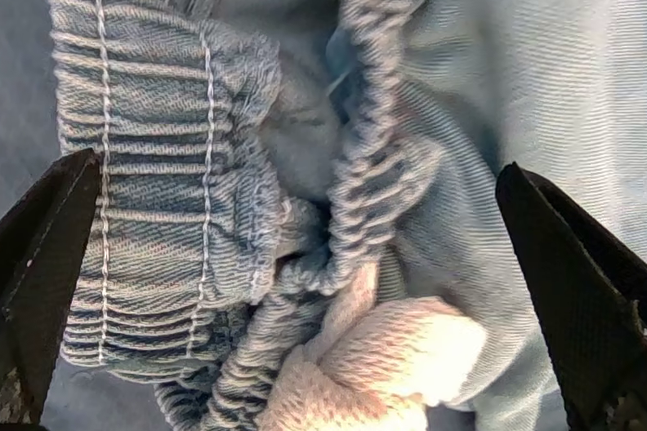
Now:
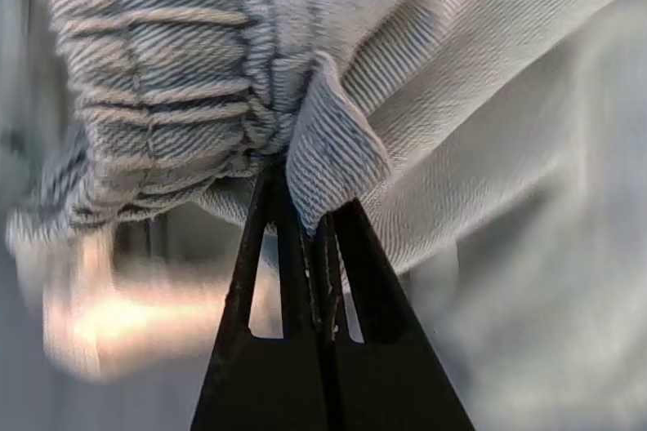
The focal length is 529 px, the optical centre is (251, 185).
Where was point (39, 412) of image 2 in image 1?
out of view
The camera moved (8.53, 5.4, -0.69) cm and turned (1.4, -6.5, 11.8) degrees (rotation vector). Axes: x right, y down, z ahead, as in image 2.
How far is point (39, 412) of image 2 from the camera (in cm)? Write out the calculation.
Same point in image 1: out of view, so can't triangulate
Estimated depth: about 18.3 cm
